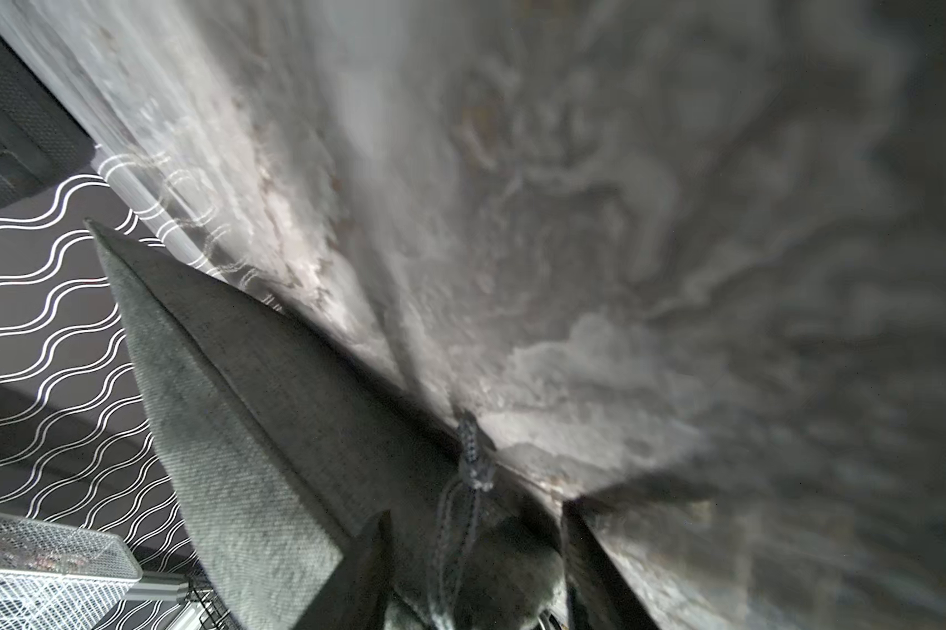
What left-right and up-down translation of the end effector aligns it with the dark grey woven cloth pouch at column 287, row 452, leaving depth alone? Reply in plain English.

Approximately 6.1 centimeters to the left and 0.3 centimeters up.

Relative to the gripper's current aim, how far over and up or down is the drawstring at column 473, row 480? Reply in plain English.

Adjust 0.3 centimeters to the left and 0.8 centimeters up.

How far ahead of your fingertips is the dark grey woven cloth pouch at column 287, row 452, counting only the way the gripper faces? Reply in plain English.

Approximately 2.4 centimeters.

